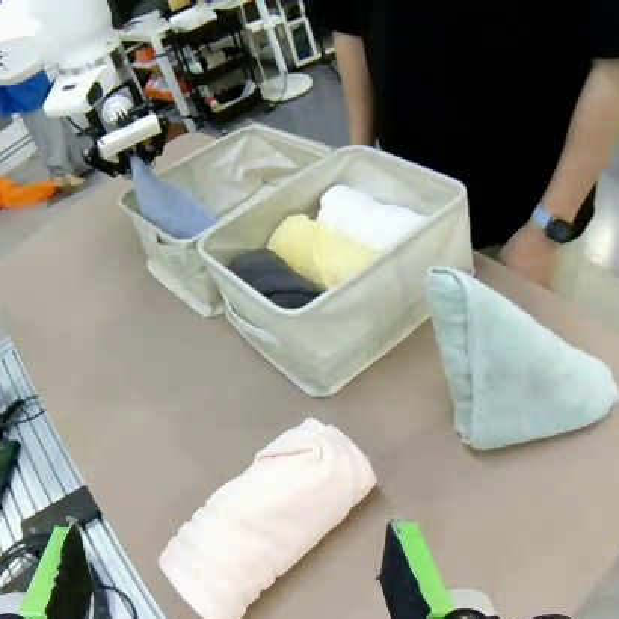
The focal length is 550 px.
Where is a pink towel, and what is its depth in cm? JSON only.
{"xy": [305, 482], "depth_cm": 48.3}
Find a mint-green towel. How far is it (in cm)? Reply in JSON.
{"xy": [523, 385], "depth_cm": 46.0}
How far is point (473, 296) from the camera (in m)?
0.42
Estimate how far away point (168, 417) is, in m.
0.69
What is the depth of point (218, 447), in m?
0.64
